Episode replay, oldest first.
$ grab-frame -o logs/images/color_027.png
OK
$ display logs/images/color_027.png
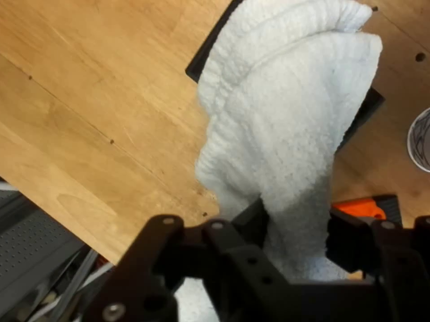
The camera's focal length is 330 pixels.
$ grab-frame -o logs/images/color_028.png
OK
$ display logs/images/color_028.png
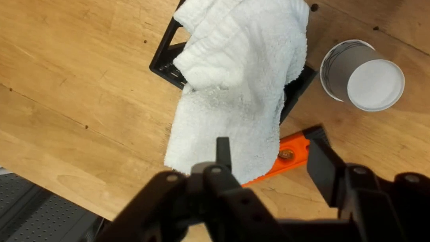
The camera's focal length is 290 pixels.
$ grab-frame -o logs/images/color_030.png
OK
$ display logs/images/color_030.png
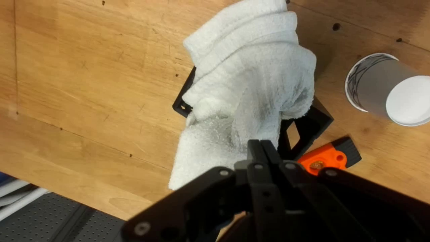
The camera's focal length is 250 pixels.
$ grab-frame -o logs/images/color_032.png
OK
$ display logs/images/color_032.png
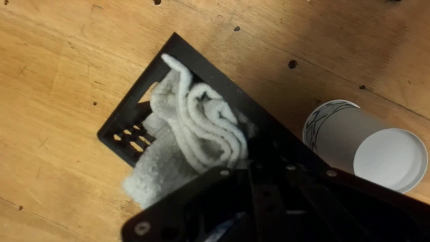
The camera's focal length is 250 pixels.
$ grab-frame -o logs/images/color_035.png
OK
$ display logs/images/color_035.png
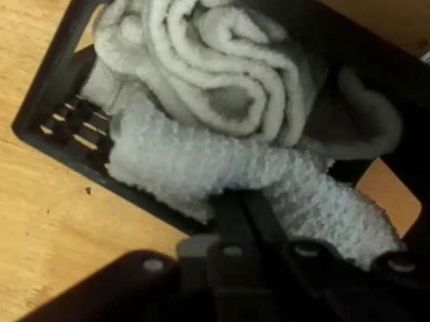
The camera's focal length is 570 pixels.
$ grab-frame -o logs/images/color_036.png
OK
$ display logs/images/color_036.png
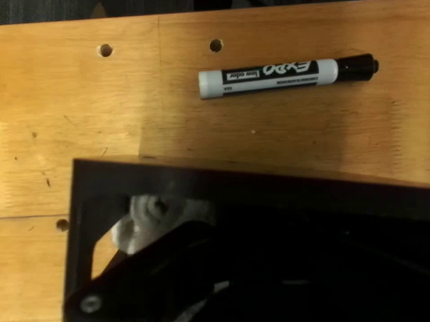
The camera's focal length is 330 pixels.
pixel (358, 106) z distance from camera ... 0.24m.
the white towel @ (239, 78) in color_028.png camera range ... 0.22m.
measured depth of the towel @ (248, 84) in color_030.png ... 0.18m.
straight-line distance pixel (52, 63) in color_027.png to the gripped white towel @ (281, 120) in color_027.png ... 0.39m.
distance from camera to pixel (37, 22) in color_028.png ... 0.42m.
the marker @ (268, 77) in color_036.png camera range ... 0.22m.
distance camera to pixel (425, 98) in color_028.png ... 0.36m.
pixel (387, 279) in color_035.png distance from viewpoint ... 0.12m.
